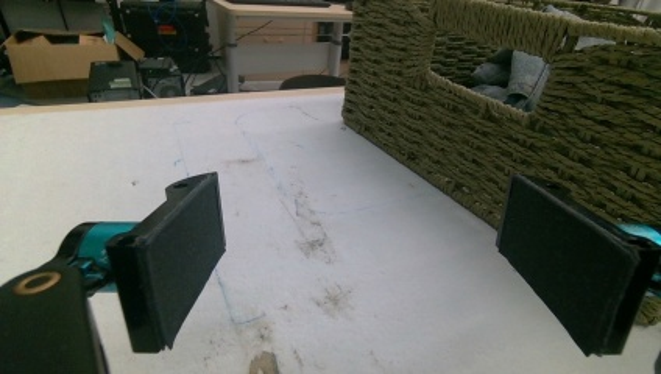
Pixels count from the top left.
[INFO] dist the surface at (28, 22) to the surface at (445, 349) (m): 3.066
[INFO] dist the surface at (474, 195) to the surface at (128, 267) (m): 0.209
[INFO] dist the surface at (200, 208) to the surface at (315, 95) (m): 0.326
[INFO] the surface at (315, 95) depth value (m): 0.391
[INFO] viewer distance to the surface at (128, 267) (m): 0.062
